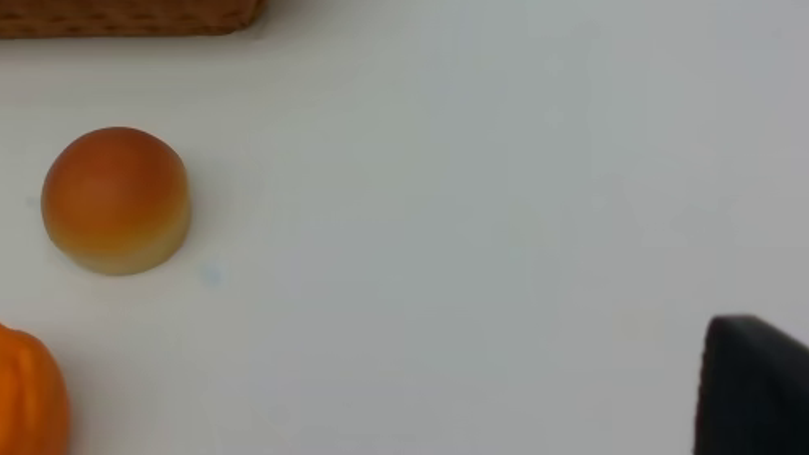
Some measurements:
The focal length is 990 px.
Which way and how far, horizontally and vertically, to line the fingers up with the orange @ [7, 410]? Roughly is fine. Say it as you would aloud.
left by one hundred millimetres, down by one hundred fifty-two millimetres

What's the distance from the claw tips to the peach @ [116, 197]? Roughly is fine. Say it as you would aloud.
three hundred ten millimetres

